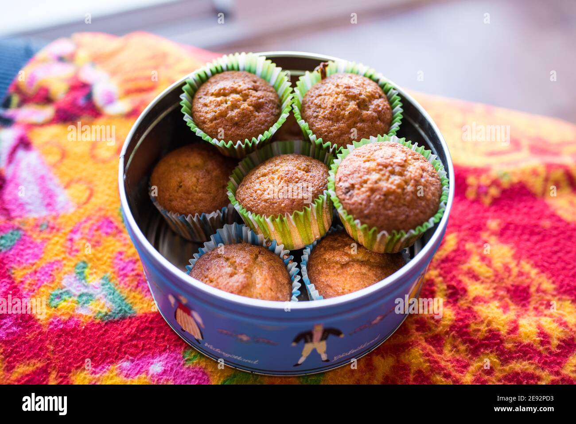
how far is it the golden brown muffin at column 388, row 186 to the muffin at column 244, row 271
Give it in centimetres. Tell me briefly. Around 9.8 cm.
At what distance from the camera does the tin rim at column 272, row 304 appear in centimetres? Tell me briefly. I'd estimate 40.4 cm.
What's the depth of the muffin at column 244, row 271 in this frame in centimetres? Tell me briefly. The camera is 45.1 cm from the muffin at column 244, row 271.
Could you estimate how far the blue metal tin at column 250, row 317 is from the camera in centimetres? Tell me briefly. Its depth is about 41.1 cm.
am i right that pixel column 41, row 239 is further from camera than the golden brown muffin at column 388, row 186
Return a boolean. True
